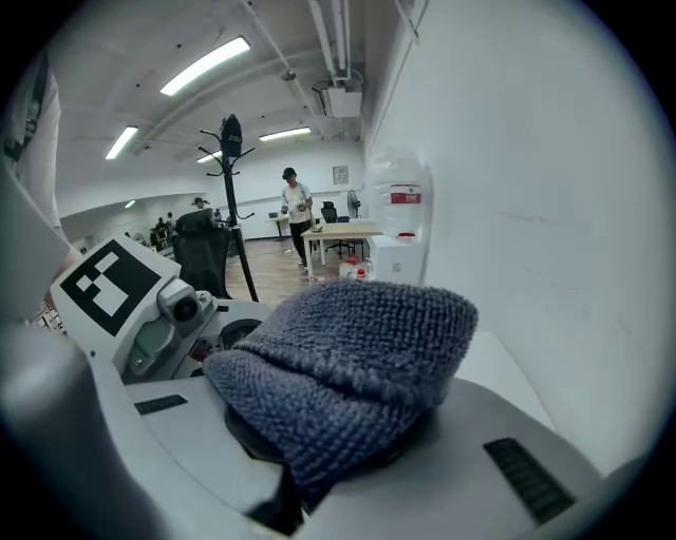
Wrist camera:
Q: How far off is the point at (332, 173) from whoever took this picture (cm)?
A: Depth: 440 centimeters.
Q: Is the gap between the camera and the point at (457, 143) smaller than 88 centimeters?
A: yes
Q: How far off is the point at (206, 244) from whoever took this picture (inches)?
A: Maybe 34 inches.
